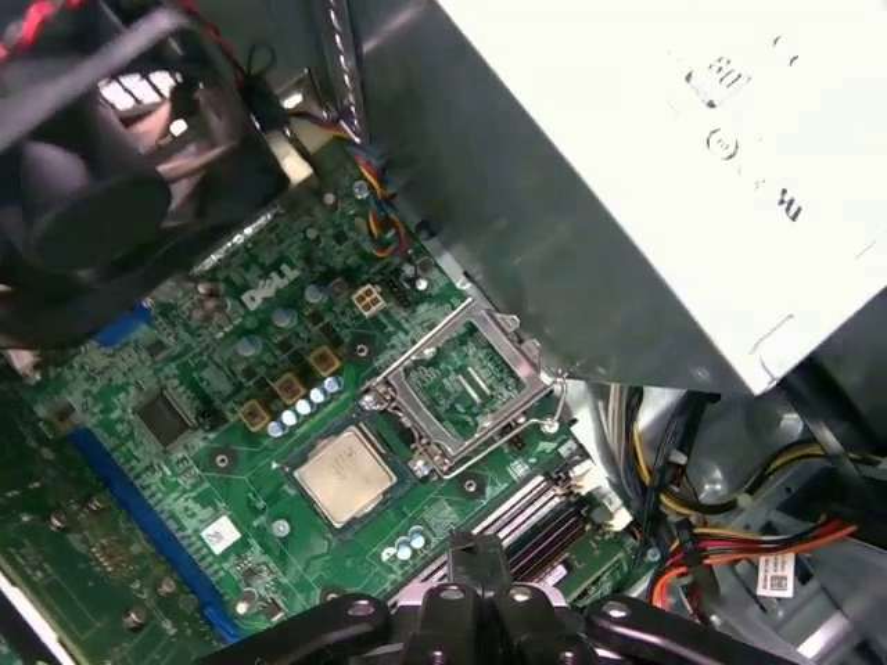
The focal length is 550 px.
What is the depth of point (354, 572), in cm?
23.4
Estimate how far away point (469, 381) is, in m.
0.24
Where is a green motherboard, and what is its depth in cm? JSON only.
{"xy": [182, 360], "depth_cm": 23.4}
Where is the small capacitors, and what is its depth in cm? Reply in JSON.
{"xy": [304, 406], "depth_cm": 22.8}
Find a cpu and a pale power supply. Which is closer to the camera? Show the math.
Cpu: at (343, 475), depth ≈ 23.1 cm
Pale power supply: at (665, 166), depth ≈ 10.3 cm
Comparison: 10.3 < 23.1
Closer: pale power supply
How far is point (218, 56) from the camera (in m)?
0.11
